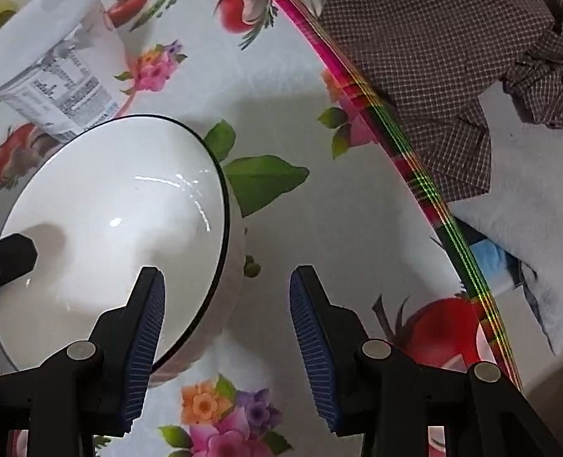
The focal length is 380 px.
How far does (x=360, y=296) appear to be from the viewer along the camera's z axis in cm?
15.9

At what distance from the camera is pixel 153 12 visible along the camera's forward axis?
294 millimetres

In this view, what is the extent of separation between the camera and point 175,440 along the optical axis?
0.494ft

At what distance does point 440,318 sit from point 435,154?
0.303 meters

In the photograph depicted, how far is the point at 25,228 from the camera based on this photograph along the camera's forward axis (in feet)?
0.494

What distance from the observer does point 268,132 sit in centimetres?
20.2

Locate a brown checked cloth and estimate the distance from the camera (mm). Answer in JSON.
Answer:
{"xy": [461, 37], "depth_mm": 355}

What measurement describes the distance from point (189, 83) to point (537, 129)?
1.302 feet

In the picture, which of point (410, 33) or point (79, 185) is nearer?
point (79, 185)

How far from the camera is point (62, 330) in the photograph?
14.4 cm

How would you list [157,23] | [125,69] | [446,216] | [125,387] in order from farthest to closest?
[157,23], [125,69], [446,216], [125,387]

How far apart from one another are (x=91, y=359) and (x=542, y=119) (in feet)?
1.521

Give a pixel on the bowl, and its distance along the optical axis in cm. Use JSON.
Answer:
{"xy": [126, 217], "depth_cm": 16.7}

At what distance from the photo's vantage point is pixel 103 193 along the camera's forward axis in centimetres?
16.3

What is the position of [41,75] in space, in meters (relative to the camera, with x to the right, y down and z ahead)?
(-0.142, -0.089, 0.181)

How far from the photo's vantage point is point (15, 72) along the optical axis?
0.544ft

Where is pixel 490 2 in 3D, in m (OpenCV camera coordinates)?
(0.253, -0.242, 0.332)

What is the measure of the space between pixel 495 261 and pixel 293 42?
1.281 feet

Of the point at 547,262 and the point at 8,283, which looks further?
the point at 547,262
